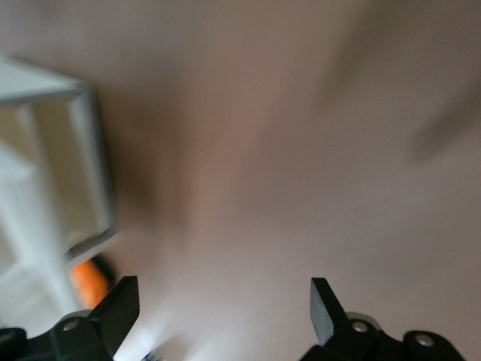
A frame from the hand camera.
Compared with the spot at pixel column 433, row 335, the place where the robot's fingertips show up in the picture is higher.
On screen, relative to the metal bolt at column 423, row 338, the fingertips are higher.
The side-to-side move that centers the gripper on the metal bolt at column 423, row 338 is 0.07 m right.
